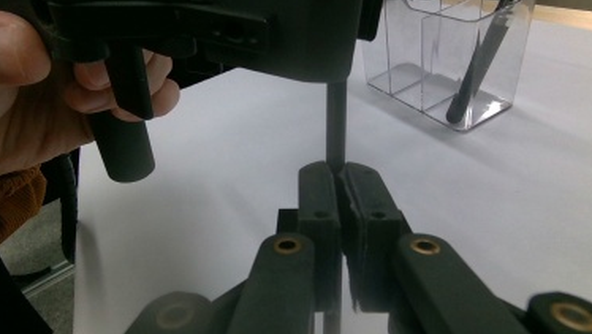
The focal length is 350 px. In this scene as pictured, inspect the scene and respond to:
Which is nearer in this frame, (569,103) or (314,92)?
(569,103)

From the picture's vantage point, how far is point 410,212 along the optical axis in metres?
0.21

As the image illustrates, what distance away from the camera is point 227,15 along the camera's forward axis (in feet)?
0.28

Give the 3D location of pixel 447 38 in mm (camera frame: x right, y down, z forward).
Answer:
(101, -85, 225)

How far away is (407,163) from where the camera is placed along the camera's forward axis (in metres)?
0.25

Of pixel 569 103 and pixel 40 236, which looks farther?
pixel 40 236

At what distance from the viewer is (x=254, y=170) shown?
0.935 ft

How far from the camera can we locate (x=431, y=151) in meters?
0.25

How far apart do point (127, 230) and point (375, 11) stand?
239 millimetres

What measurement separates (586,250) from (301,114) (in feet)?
0.77

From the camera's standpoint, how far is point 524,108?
262 millimetres

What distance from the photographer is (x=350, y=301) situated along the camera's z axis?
0.18 m

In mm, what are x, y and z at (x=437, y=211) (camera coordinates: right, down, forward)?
(87, 27, 209)

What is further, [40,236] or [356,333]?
[40,236]

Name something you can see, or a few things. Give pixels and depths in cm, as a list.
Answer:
- organiser (436, 53): 24.0 cm

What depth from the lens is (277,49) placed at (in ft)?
0.28

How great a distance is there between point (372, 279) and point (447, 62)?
21.1cm

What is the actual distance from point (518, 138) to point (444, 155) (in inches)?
2.11
